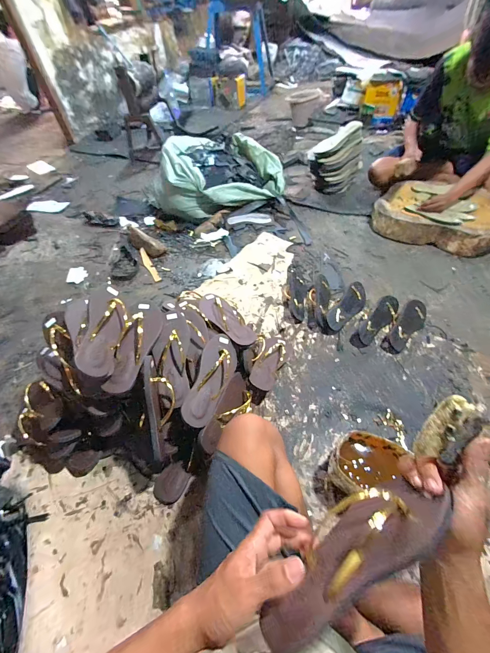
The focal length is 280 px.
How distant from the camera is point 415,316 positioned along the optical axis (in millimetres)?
922

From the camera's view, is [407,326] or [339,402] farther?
[407,326]

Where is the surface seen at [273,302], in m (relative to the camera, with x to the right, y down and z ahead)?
(0.107, -0.090, 1.046)

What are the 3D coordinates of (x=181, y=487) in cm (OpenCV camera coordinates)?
(-15.1, 38.4, 66.7)

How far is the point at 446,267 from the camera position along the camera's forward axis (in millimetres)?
1121

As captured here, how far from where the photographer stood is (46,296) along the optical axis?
3.824 ft

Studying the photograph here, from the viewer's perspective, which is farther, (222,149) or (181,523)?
(222,149)

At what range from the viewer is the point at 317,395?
2.619ft

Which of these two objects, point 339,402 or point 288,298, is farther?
point 288,298

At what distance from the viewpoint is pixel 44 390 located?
2.220ft

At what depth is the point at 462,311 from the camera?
3.166 ft

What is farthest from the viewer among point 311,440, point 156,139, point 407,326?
point 156,139

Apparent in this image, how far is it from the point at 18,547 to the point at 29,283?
3.376ft

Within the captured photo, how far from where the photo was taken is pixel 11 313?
3.644 feet

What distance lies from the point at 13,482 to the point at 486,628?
2.932ft

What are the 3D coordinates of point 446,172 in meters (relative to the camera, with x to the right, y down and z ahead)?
(1.025, -0.784, 1.419)

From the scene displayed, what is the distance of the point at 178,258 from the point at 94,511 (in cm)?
94.9

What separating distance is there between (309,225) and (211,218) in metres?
0.493

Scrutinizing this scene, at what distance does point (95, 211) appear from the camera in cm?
163.0

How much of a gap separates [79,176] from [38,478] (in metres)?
2.112

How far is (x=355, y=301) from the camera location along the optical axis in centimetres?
99.0

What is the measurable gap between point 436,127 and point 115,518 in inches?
80.27

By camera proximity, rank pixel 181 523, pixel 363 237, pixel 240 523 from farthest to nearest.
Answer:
pixel 363 237 → pixel 181 523 → pixel 240 523
